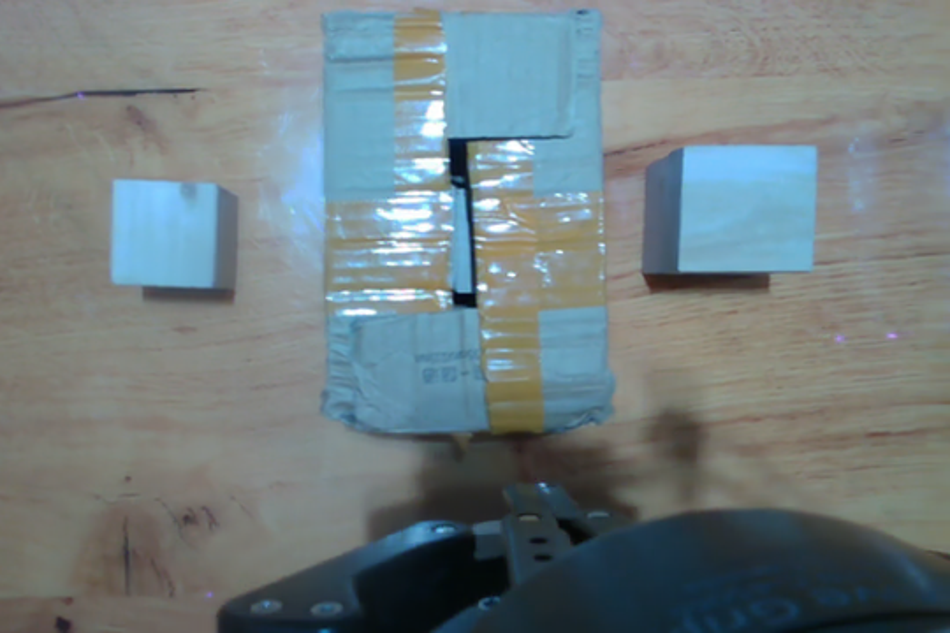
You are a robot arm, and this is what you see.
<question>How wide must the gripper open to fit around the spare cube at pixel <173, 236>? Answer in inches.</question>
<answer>About 2.4 in.</answer>
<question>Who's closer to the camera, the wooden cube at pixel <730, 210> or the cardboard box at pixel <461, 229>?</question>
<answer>It's the cardboard box.</answer>
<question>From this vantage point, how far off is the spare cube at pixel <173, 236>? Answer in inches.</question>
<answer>Depth: 15.0 in.</answer>
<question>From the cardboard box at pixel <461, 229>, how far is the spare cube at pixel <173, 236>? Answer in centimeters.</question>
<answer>About 14.8 cm apart.</answer>
